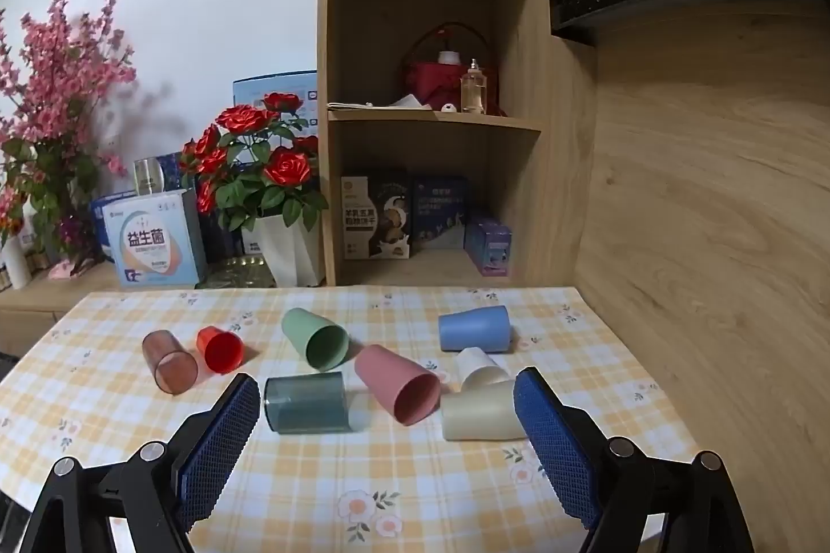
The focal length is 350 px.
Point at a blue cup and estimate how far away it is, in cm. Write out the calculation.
Location: (474, 327)
Edges: (439, 334), (513, 328)
Size in pixels = sqrt((513 - 439)^2 + (334 - 328)^2) = 74 px
Actual size: about 11.2 cm
Depth = focal length * actual size / size in pixels = 350 * 11.2 / 74 = 53.0 cm
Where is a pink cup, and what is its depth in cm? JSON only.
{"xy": [398, 383], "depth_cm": 38.3}
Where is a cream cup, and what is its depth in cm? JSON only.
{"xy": [481, 412], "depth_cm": 35.8}
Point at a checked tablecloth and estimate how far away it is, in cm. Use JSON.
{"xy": [304, 483], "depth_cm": 32.7}
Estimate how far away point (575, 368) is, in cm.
48.7
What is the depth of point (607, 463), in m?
0.06
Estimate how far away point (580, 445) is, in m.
0.07
